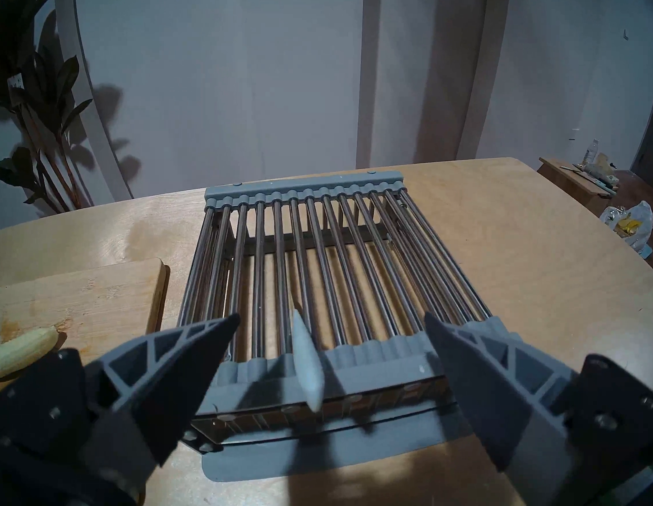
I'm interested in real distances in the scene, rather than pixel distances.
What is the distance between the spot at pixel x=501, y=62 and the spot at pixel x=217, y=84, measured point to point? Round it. The estimated distance from the spot at pixel x=217, y=84 to the spot at pixel x=501, y=62 is 1.5 m.
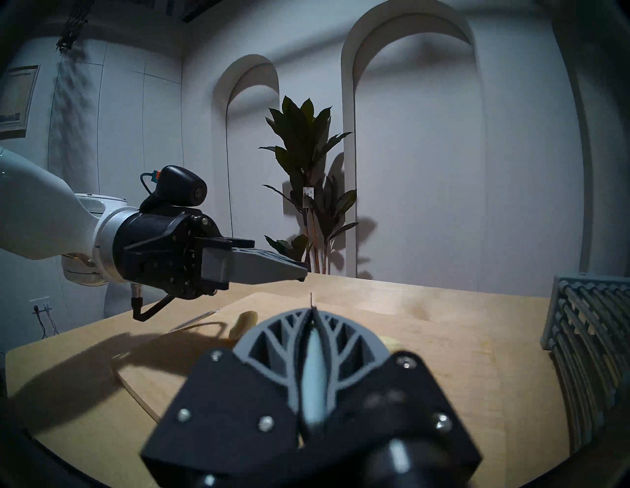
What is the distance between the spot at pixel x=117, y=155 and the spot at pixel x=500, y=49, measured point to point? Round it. The estimated distance from the spot at pixel x=500, y=49 to the spot at pixel x=117, y=155 is 2.8 m.
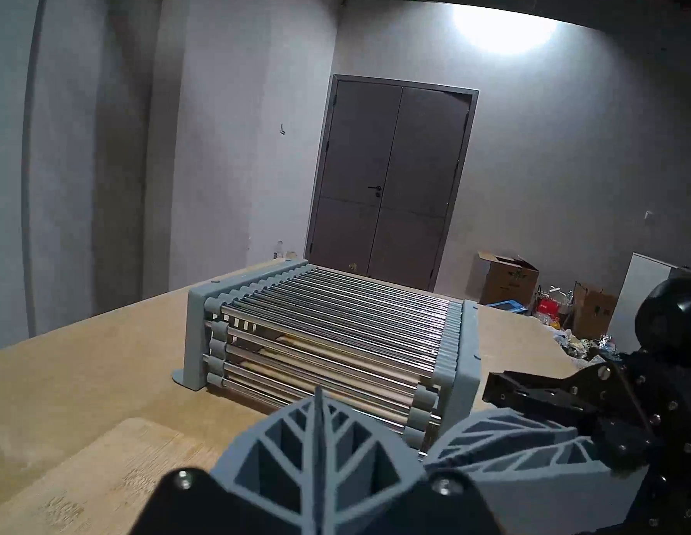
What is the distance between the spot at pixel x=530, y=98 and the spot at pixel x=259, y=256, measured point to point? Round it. The estimated distance from the spot at pixel x=259, y=256 to the spot at pixel x=530, y=98 is 3.2 m.
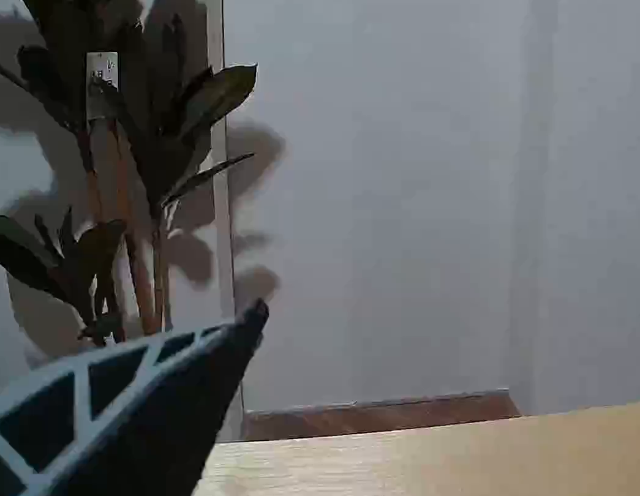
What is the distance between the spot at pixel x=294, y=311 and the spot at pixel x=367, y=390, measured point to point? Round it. The estimated distance from the spot at pixel x=367, y=390 to the spot at pixel x=294, y=311 is 0.3 m.
